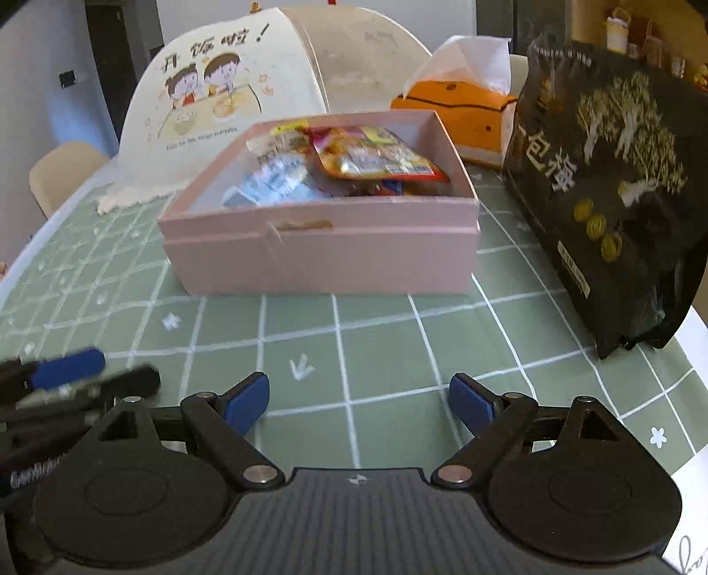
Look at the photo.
Q: From where this photo was taken, how far away is the point at (492, 291)? Roughly is fine. Reply in plain English.
A: Seen from the camera, the point at (492, 291) lies at a depth of 202 millimeters.
Q: Now find how far the point at (204, 299) is from the point at (586, 279). Roughly is fine. Reply in plain English.
A: The direct distance between the point at (586, 279) and the point at (204, 299) works out to 253 millimeters.
Q: Tell me the distance from the viewpoint to the point at (299, 332). Roughly is fine. Reply in plain English.
A: Measured from the camera, the point at (299, 332) is 192 millimeters away.
Q: I'm wondering how far the point at (492, 291) is from the point at (435, 406). Roughly is fine. Reply in plain English.
A: From the point at (435, 406) to the point at (492, 291) it is 91 millimeters.
